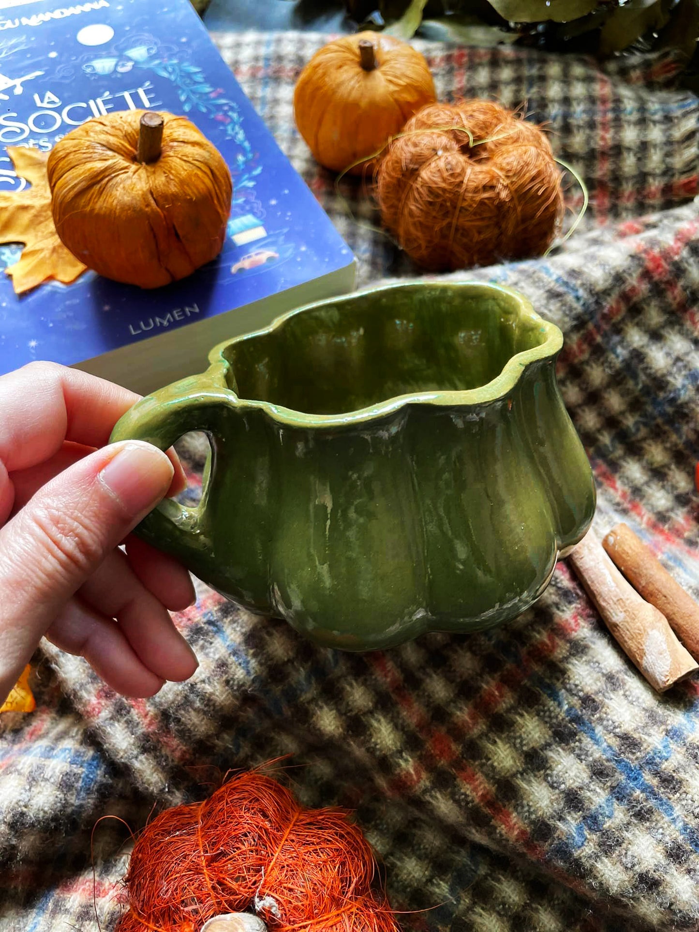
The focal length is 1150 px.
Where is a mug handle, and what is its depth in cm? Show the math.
Location: (163, 434)
Edges: (172, 385), (189, 568)
Apparent size = √((189 - 172)² + (568 - 385)²) = 184 px
Real size ≈ 5.0 cm
Depth = focal length · real size / apparent size = 1150 · 5.0 / 184 = 31.2 cm
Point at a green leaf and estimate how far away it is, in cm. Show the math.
Location: (466, 32)
Edges: (420, 26), (518, 37)
Apparent size = √((518 - 420)² + (37 - 26)²) = 99 px
Real size ≈ 4.8 cm
Depth = focal length · real size / apparent size = 1150 · 4.8 / 99 = 55.8 cm
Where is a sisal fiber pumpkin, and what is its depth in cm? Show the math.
Location: (469, 187)
Edges: (376, 178), (562, 195)
Apparent size = √((562 - 376)² + (195 - 178)²) = 187 px
Real size ≈ 7.5 cm
Depth = focal length · real size / apparent size = 1150 · 7.5 / 187 = 46.1 cm
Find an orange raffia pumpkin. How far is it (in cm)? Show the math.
Location: (139, 196)
Edges: (53, 151), (223, 241)
Apparent size = √((223 - 53)² + (241 - 151)²) = 192 px
Real size ≈ 6.7 cm
Depth = focal length · real size / apparent size = 1150 · 6.7 / 192 = 40.1 cm
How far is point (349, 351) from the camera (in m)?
0.370
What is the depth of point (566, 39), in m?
0.548
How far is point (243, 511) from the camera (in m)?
0.320
